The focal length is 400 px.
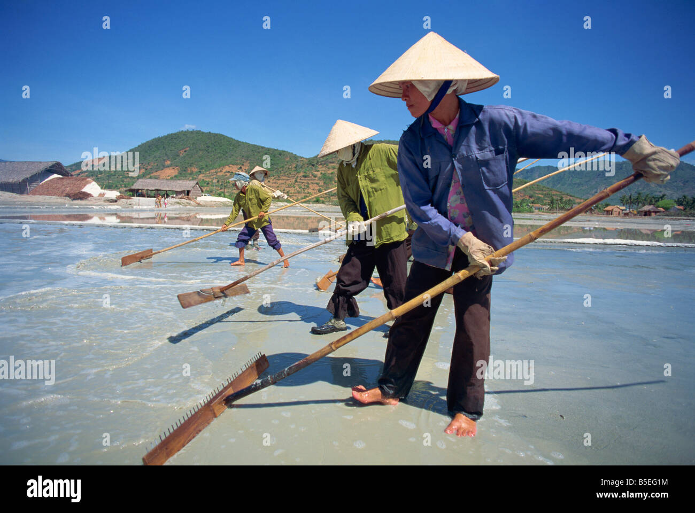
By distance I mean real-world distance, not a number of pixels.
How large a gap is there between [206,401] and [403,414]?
105 cm

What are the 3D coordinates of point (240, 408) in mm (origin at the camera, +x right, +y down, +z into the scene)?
(-560, 794, 2086)

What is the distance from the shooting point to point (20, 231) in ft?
32.9

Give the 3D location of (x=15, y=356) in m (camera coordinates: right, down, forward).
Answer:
(-2.19, 0.66, 2.64)

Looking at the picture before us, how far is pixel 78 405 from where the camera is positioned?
6.81 ft

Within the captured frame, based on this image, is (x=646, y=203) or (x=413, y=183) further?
(x=646, y=203)

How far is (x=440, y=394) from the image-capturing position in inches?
91.2

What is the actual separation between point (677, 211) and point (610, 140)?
60820mm

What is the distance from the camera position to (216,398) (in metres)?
1.99

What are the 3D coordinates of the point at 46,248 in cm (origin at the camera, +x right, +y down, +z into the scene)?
(-559, -15, 741)

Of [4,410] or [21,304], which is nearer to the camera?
[4,410]

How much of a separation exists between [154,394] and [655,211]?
5494cm

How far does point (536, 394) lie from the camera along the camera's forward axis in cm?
229

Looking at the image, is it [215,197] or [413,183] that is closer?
[413,183]

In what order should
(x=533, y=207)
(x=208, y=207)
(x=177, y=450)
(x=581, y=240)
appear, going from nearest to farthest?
(x=177, y=450) → (x=581, y=240) → (x=208, y=207) → (x=533, y=207)

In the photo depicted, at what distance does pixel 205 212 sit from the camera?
25656 mm

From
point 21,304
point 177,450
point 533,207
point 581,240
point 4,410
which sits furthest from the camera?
point 533,207

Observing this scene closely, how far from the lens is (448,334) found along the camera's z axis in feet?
11.2

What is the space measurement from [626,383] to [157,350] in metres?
3.07

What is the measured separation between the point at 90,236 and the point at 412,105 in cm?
1021

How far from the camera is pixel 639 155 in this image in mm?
1680

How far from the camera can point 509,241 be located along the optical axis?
190 cm

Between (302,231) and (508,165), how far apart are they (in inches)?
446
